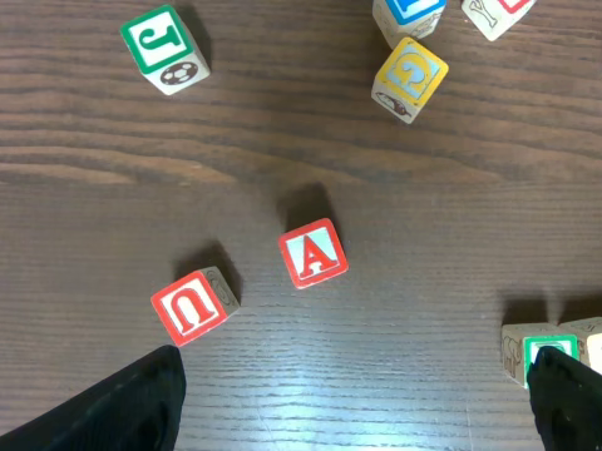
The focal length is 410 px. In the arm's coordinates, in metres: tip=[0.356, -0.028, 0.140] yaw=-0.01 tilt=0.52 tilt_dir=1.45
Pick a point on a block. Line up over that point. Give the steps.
Block: pixel (157, 36)
Where the gripper would land: (335, 297)
Error right in the picture ~ -0.097 m
Error up in the picture ~ 0.140 m
Picture right, in the arm's axes = (cos(yaw), sin(yaw)) = (cos(-0.01), sin(-0.01)) = (1.000, -0.010)
Picture up, in the arm's axes = (-sin(yaw), cos(yaw)) = (0.010, 1.000)
Move = error right * picture right + error up * picture up = -0.097 * (1.000, -0.010) + 0.140 * (0.010, 1.000) = (-0.096, 0.141) m
Target = tip + move = (0.356, -0.028) + (-0.096, 0.141) = (0.260, 0.113) m
Distance to move = sqrt((-0.096)**2 + 0.141**2) = 0.171 m
Lined up before moving (within 0.02 m)? 0.171 >= 0.02, so no
